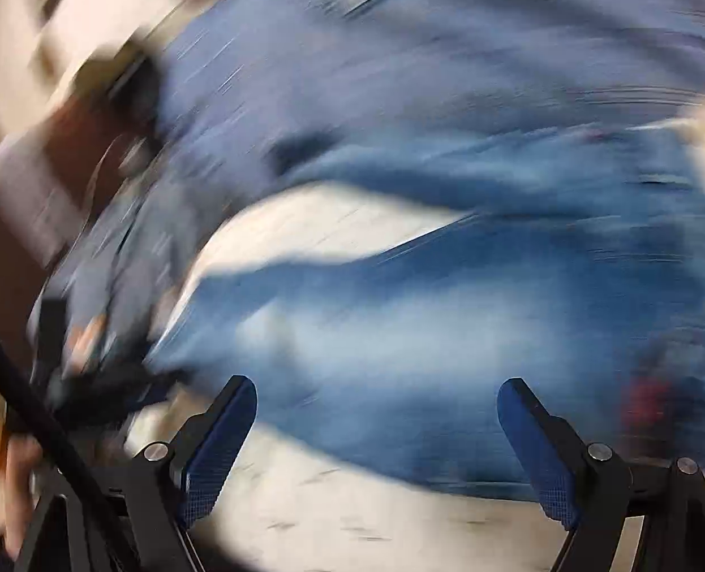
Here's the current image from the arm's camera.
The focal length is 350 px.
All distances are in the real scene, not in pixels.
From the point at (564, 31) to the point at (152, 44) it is 107.8 cm.
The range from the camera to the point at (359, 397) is 24.1 cm.
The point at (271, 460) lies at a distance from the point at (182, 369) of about 16.3 cm.
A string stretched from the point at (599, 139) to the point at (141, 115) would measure 105.2 cm.
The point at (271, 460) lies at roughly 24.0 cm from the camera.
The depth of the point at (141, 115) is 76.9 cm.
